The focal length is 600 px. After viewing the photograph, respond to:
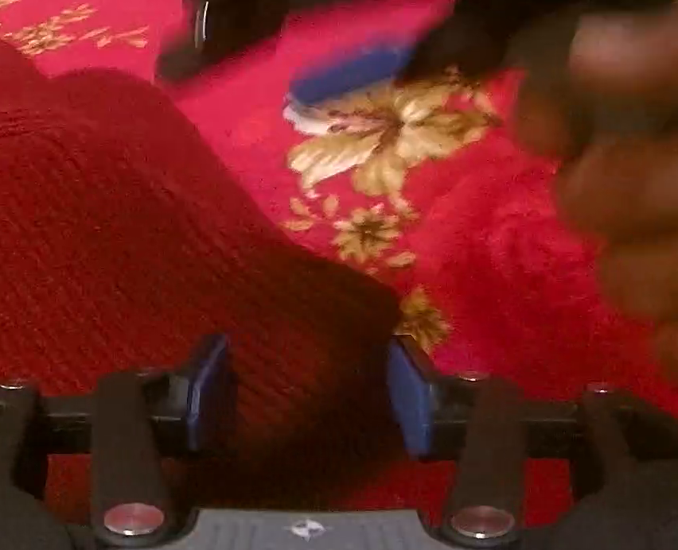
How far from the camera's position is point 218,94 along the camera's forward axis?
1.106 feet

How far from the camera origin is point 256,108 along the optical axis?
327mm

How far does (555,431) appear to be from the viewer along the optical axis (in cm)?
9.3

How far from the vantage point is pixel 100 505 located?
6.5cm

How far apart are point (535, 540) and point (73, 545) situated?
5.2 cm

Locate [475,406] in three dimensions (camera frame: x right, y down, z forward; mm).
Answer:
(22, 22, 95)

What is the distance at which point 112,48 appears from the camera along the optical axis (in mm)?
389

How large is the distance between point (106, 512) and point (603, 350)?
0.700 ft

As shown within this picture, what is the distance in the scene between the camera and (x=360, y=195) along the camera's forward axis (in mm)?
282

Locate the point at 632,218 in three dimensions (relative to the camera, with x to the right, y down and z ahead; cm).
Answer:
(5.6, -1.0, 10.4)

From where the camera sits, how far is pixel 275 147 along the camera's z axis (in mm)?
305

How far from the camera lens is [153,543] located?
2.37 inches

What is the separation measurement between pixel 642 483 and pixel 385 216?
0.700ft

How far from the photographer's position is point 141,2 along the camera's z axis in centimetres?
44.7

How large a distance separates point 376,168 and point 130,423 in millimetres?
229

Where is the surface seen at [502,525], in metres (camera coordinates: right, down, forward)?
(0.019, 0.030, 0.064)

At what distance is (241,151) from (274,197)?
40 millimetres

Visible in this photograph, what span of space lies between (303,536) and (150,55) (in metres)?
0.387
